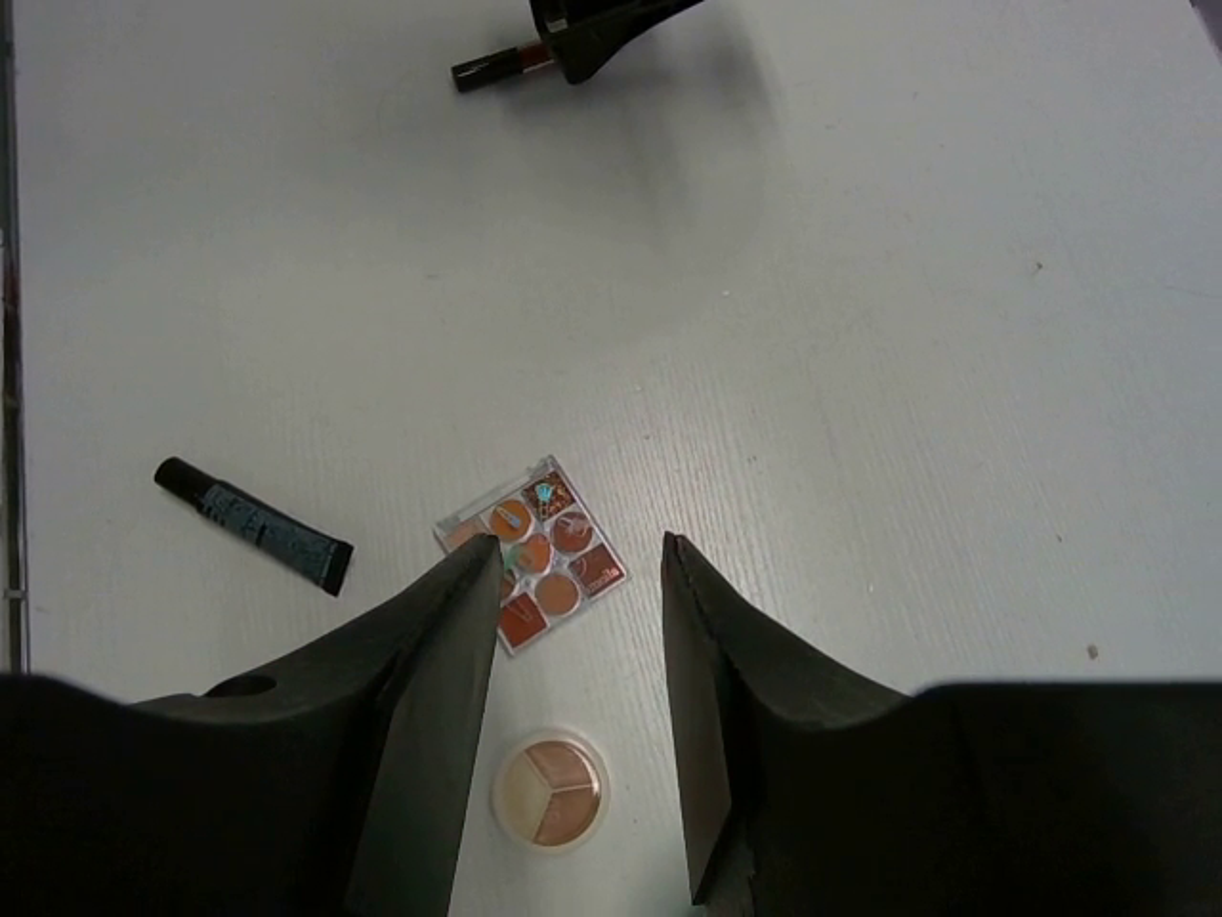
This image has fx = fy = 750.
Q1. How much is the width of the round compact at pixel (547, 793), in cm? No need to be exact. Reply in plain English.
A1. The round compact at pixel (547, 793) is roughly 5 centimetres across.

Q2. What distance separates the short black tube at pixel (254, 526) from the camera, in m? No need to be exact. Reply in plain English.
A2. The range from the camera to the short black tube at pixel (254, 526) is 0.33 metres.

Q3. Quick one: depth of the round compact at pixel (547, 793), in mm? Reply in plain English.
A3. The round compact at pixel (547, 793) appears at a camera distance of 313 millimetres.

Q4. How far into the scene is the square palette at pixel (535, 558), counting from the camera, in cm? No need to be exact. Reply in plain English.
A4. Looking through the camera, the square palette at pixel (535, 558) is about 35 centimetres away.

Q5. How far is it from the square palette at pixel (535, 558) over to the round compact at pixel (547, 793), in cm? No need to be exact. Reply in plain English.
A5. Straight-line distance, the square palette at pixel (535, 558) to the round compact at pixel (547, 793): 10 centimetres.

